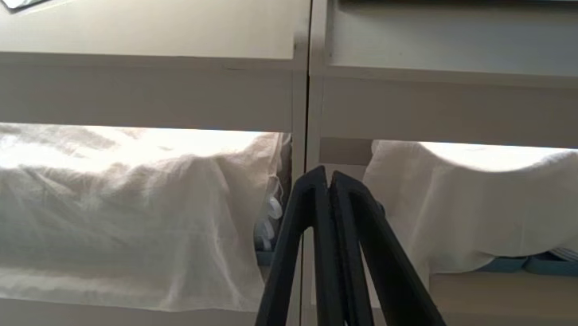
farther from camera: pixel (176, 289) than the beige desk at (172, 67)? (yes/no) Yes.
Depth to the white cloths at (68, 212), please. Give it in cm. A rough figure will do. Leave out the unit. 88
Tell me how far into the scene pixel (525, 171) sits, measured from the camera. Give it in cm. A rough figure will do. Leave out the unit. 79
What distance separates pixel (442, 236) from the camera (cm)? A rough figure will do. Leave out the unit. 86
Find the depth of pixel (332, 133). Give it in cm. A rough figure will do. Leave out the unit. 60
